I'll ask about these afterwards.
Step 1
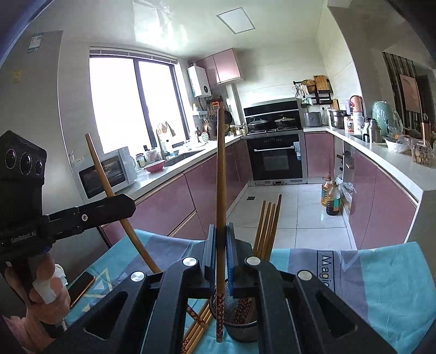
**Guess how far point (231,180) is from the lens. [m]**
About 2.09 m.

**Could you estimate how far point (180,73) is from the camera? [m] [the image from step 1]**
About 2.03 m.

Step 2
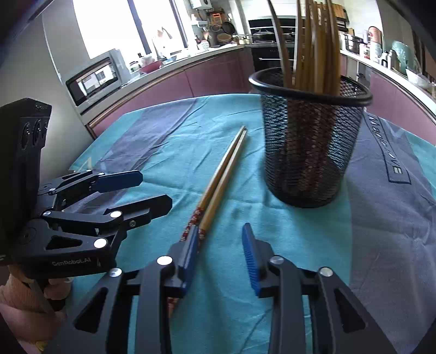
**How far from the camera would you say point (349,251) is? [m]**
About 0.09 m.

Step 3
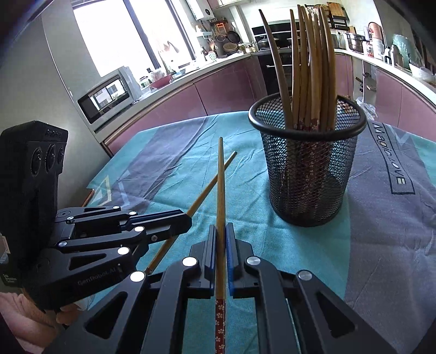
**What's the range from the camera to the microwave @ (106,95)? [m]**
About 0.63 m.

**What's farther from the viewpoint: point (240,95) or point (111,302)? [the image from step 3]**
Point (240,95).

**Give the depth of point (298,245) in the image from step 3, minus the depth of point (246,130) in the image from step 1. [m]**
-2.45 m.

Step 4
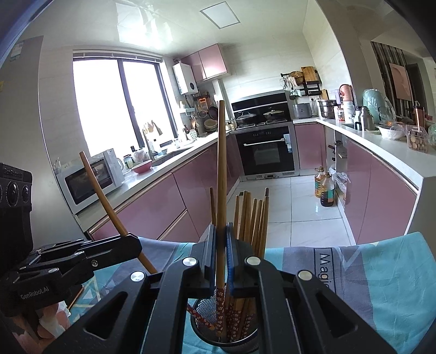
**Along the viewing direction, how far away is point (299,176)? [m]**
About 2.11 m.

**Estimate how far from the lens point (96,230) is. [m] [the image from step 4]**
About 0.60 m.

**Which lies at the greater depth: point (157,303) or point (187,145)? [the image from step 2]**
Point (187,145).

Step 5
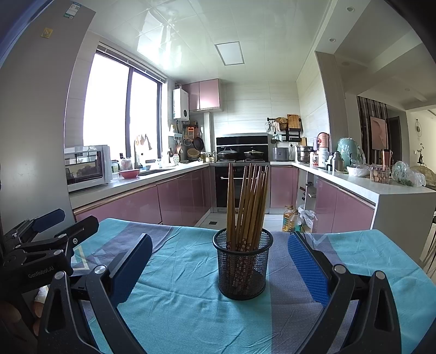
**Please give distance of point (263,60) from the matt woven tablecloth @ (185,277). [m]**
About 2.50 m.

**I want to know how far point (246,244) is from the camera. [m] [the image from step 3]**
About 0.10 m.

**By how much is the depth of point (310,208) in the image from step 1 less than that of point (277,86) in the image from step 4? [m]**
0.43 m.

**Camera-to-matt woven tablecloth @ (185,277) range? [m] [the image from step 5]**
About 0.27 m.

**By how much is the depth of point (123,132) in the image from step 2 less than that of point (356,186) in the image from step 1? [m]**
0.63 m.

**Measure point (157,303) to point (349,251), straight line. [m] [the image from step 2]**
About 0.13 m.

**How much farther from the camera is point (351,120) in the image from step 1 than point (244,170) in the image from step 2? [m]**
1.00 m.

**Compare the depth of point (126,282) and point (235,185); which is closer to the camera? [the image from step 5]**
Point (126,282).

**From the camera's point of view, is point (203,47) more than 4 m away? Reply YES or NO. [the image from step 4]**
NO.

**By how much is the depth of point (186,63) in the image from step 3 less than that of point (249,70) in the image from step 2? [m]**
0.24 m.

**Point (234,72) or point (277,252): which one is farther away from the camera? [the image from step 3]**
Point (234,72).

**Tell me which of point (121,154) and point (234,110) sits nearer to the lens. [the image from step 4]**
Point (121,154).

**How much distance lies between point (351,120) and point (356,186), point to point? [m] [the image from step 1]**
About 0.75 m.

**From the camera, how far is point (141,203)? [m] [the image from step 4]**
About 0.87 m.

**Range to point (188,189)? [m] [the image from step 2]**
About 0.17 m.

